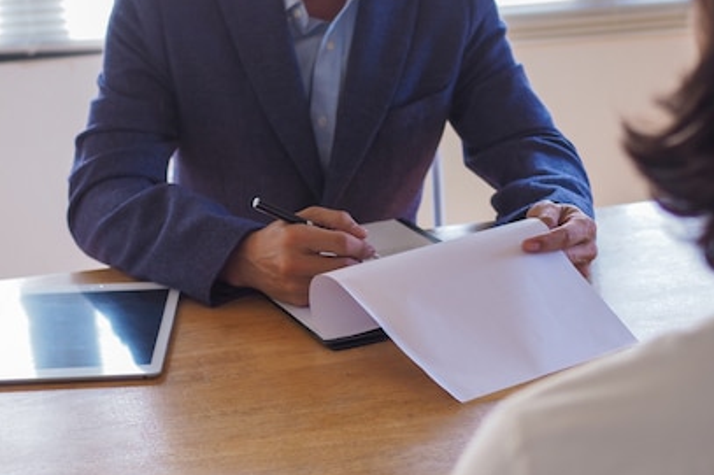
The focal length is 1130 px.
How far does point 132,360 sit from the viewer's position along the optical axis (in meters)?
1.25

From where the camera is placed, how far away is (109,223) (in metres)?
1.53

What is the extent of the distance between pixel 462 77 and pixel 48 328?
853mm

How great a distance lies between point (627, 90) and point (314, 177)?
70.8 inches

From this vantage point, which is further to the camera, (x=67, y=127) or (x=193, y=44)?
(x=67, y=127)

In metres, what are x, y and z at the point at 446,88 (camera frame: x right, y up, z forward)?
(0.15, 0.24, 1.85)

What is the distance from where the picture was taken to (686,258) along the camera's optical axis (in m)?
1.46

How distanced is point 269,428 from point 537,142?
2.69 ft

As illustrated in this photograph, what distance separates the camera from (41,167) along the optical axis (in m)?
2.99

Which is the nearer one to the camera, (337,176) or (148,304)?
(148,304)

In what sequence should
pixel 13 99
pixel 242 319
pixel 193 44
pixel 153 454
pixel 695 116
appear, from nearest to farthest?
pixel 695 116 < pixel 153 454 < pixel 242 319 < pixel 193 44 < pixel 13 99

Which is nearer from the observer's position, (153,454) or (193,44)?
(153,454)

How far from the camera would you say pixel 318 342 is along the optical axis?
50.3 inches

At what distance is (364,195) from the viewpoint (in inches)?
73.0

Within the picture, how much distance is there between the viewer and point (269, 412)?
112cm

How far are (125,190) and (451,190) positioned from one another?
1.79 meters

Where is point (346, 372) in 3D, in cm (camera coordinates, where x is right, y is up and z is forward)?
(-1, -14, 120)

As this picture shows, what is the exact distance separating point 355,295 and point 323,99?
2.30 ft

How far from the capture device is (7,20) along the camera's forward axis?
2920 mm

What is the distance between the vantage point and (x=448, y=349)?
1.18 meters

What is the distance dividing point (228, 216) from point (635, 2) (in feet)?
7.09

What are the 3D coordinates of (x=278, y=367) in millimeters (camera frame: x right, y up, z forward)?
(-85, -140, 1221)

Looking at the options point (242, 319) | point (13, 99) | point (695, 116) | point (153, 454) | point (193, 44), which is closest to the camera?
point (695, 116)
